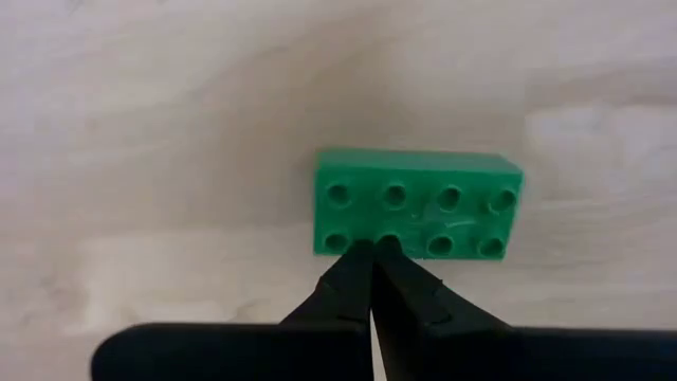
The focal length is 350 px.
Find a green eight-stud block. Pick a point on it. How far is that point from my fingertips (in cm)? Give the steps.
Where the fingertips would meet: at (372, 251), depth: about 10.9 cm
Green eight-stud block: at (436, 199), depth: about 10.5 cm
Ahead = object depth - fingertip depth = 10.5 - 10.9 = -0.4 cm
Right of the fingertips: about 1.9 cm
Down from the fingertips: about -1.6 cm
Straight-line distance = sqrt(ahead^2 + right^2 + down^2) = sqrt((-0.4)^2 + 1.9^2 + (-1.6)^2) = 2.5 cm
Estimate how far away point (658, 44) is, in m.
0.10
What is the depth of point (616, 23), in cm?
9.8
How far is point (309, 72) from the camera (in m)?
0.10
